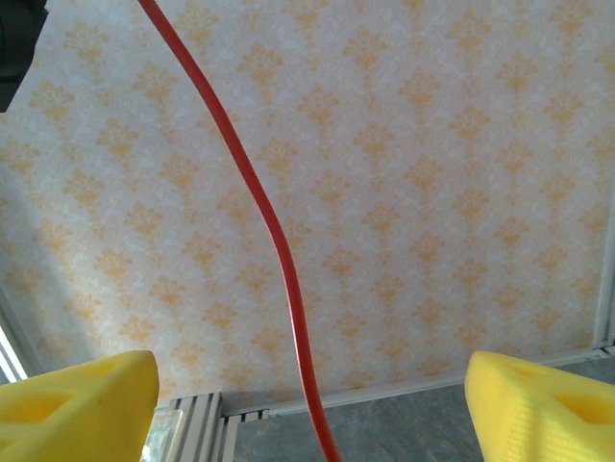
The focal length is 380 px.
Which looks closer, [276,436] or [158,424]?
[276,436]

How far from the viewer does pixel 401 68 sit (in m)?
0.513

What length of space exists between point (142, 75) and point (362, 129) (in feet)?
1.005

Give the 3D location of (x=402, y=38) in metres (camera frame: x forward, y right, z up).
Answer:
(0.500, 0.122, 0.253)

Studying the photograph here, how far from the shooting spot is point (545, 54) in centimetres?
51.9

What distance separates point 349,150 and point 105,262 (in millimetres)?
413

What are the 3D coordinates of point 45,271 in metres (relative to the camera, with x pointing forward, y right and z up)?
(0.581, -0.415, -0.069)

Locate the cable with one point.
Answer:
(279, 251)

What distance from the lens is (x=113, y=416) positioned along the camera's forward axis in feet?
0.248

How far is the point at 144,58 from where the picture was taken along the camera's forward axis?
48.7 cm

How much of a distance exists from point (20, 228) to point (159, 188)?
0.219 metres

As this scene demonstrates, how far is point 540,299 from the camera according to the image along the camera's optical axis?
0.661 meters

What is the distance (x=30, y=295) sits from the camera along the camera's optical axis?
0.593m

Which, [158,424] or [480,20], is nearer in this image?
[480,20]

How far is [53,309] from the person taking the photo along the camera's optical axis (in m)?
0.605

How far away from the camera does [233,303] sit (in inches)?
24.47

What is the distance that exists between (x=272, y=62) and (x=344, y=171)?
0.592 feet

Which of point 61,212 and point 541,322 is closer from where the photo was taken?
point 61,212
